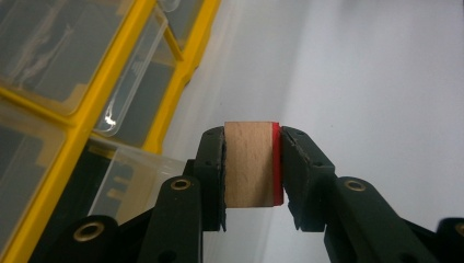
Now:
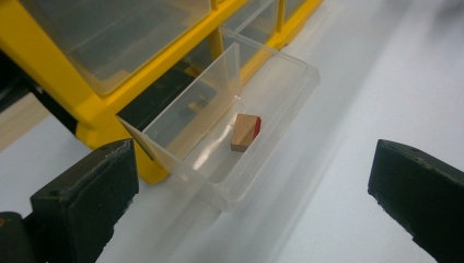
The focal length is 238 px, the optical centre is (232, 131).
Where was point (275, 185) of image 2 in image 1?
[225, 251]
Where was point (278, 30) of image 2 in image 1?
[179, 59]
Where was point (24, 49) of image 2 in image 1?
out of view
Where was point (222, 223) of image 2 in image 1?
out of view
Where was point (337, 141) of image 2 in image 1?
hidden
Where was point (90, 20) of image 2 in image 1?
out of view
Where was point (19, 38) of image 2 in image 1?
out of view
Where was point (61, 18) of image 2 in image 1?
out of view
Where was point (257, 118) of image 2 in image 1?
hidden
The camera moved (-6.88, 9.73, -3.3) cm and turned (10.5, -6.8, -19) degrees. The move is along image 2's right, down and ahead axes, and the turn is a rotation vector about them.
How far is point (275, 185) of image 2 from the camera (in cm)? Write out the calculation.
Match in image 1: (225, 251)
Lens distortion: small
Without the rotation = (225, 251) rotated by (-10.5, 6.8, 19) degrees = (203, 305)
Disparity in y = 305 − 185 = 120 px
Pixels from centre = 305 − 131 = 174 px
Depth = (focal length × move down − pixels from centre × move ahead) ÷ disparity = (238 × 9.73 − 174 × (-3.3)) ÷ 120 = (2315.74 − (-574.2)) ÷ 120 = 2889.94 ÷ 120 = 24.1 cm
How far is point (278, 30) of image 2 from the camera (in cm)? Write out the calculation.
Match in image 1: (179, 59)
Lens distortion: small
Without the rotation = (179, 59) rotated by (-10.5, 6.8, 19) degrees = (227, 97)
Disparity in y = 97 − 30 = 67 px
Pixels from centre = 97 − 131 = -34 px
Depth = (focal length × move down − pixels from centre × move ahead) ÷ disparity = (238 × 9.73 − (-34) × (-3.3)) ÷ 67 = (2315.74 − 112.2) ÷ 67 = 2203.54 ÷ 67 = 32.9 cm
